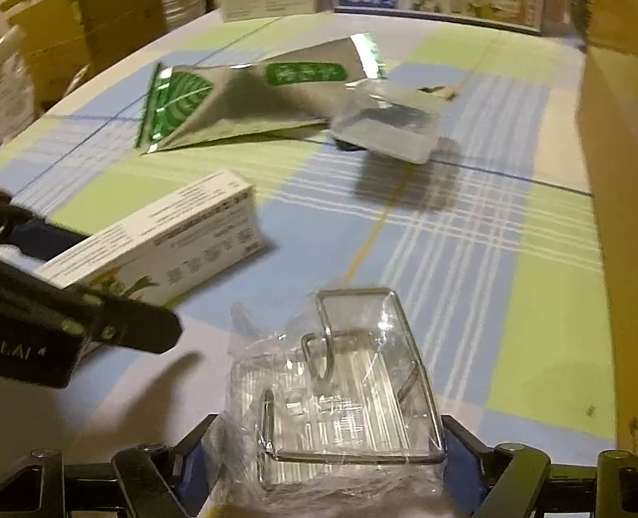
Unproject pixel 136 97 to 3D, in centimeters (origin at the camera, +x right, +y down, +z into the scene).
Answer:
(-18.1, -16.6, 44.0)

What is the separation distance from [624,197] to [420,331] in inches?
4.50

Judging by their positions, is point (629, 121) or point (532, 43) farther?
point (532, 43)

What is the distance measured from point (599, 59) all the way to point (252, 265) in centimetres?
24.6

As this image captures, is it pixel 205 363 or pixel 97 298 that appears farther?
pixel 205 363

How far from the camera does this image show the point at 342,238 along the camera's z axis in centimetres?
24.9

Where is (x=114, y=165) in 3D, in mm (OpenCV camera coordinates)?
(-155, -74, 340)

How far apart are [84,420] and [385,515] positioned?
12.7 cm

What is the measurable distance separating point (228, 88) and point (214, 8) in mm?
1447

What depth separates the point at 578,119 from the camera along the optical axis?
1.059 ft

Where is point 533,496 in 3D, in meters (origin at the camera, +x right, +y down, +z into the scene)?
(0.037, 0.040, 0.070)

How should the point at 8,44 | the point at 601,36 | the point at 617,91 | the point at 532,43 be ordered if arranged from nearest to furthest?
the point at 617,91, the point at 601,36, the point at 532,43, the point at 8,44

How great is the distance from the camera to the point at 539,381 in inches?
6.77

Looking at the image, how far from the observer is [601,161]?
0.785ft

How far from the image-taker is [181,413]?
0.577ft

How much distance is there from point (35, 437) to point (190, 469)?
0.120 meters

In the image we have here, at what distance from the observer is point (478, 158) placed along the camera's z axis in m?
0.299

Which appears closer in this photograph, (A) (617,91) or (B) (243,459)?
(B) (243,459)

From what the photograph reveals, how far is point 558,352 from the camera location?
0.182 metres

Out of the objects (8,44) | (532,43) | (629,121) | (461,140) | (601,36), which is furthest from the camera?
(8,44)

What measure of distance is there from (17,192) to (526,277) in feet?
1.207

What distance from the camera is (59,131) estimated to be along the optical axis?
0.411 m

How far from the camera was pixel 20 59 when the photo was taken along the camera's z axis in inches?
37.26
